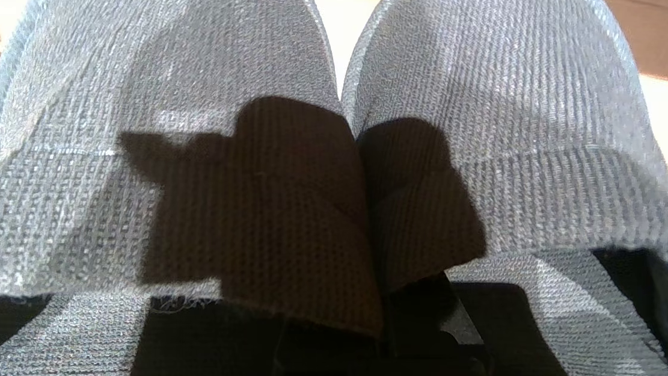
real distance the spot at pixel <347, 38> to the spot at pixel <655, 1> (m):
0.34
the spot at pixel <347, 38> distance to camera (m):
0.43
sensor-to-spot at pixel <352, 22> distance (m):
0.42
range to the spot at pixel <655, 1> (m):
0.43
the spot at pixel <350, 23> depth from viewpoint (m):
0.43
